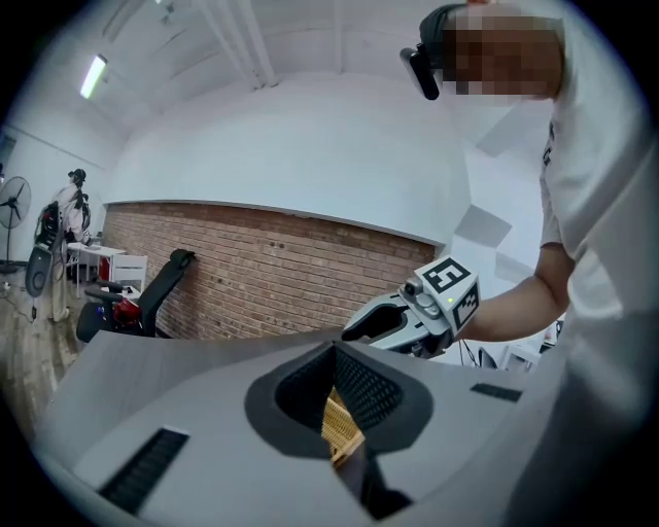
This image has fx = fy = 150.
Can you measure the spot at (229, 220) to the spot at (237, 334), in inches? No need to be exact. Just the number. 34
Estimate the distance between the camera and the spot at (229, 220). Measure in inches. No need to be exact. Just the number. 41
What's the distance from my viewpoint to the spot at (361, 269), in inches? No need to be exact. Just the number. 39
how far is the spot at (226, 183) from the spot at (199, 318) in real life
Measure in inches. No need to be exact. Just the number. 44
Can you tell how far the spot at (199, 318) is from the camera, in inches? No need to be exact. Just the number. 41
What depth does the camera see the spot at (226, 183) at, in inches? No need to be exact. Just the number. 37
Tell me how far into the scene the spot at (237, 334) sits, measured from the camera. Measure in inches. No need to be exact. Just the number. 40
